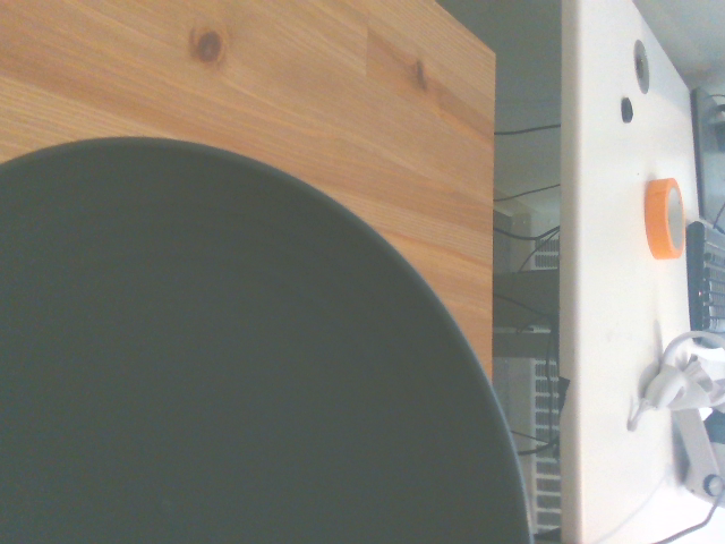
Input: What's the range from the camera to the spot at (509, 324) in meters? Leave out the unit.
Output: 0.911
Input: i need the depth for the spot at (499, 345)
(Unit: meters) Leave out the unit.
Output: 0.916
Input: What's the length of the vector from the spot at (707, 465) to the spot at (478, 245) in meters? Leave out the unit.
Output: 0.656
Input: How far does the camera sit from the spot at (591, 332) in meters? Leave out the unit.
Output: 0.715
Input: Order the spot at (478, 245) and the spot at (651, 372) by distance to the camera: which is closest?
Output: spot at (478, 245)
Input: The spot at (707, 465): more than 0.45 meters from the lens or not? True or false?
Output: true
